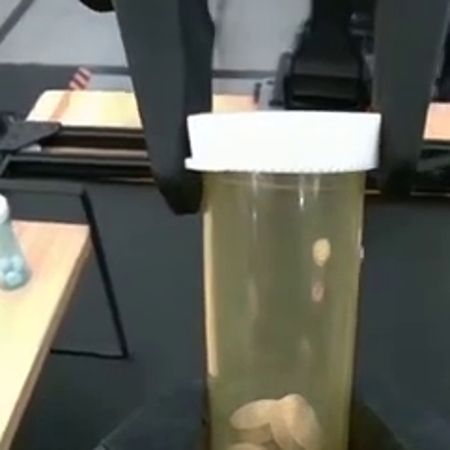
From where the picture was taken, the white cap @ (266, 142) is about 8 centimeters away.
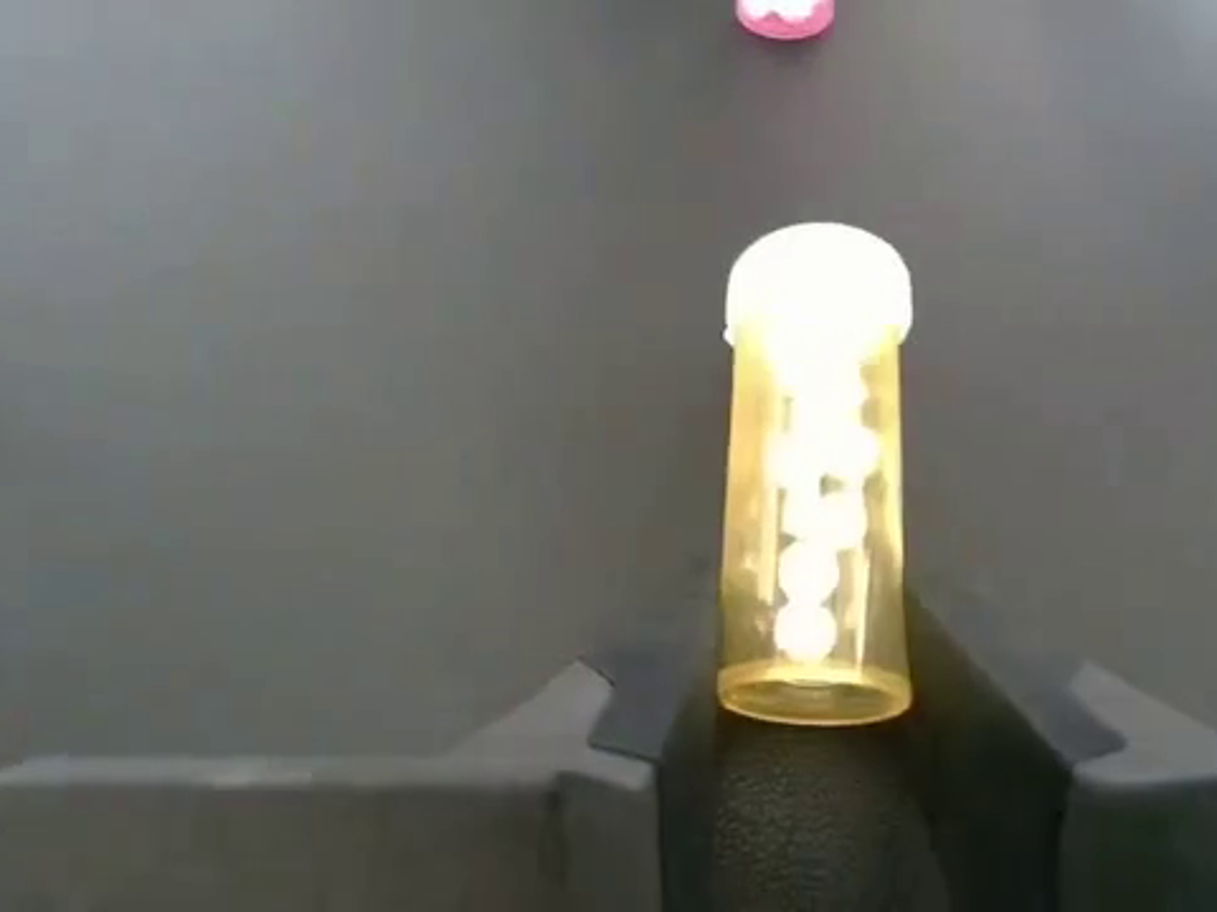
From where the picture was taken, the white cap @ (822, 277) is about 11 centimeters away.
